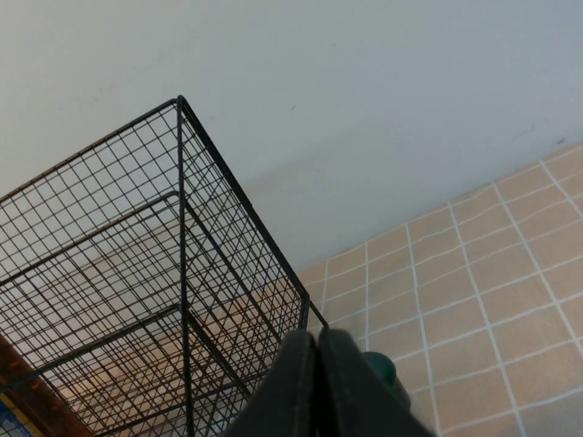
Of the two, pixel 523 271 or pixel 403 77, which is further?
pixel 403 77

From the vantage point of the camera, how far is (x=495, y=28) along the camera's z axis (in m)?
0.50

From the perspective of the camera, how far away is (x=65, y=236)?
0.63 m

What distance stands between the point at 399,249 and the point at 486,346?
7.47 inches

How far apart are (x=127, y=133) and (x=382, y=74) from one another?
0.858 ft

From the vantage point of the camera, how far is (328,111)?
1.807ft

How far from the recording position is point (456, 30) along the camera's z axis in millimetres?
505

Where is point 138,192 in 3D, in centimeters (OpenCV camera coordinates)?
(-16.3, -2.8, 59.3)

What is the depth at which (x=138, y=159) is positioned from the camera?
57.5 centimetres

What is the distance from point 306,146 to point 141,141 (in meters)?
0.17

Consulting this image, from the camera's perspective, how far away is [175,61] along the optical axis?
538 mm

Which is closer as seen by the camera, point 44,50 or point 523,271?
point 523,271

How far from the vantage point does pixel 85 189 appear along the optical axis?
0.60m

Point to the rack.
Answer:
[178,212]

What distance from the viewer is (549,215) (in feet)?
1.55

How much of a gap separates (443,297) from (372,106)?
0.20m

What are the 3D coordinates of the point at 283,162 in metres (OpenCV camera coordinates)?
(-0.008, -0.059, 0.581)

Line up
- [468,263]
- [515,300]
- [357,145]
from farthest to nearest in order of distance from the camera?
[357,145] → [468,263] → [515,300]
